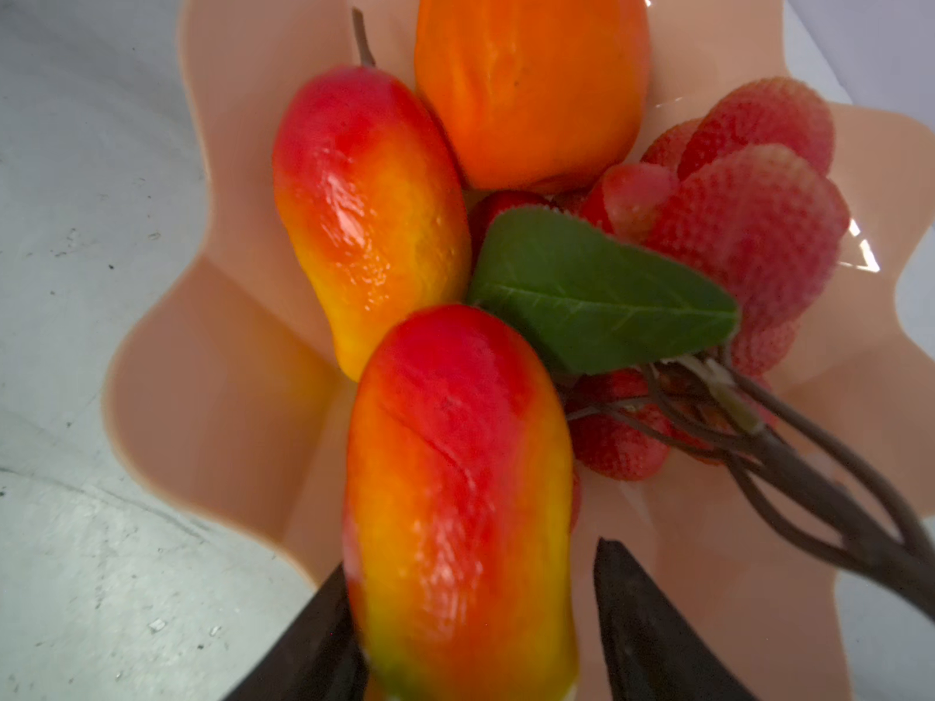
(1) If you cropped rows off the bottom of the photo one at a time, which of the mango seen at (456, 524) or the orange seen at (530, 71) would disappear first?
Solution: the mango
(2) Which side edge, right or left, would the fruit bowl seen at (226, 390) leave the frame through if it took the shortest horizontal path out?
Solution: left
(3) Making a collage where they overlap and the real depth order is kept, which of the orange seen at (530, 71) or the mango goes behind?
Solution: the orange
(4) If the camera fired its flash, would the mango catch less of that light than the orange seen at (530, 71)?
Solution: no
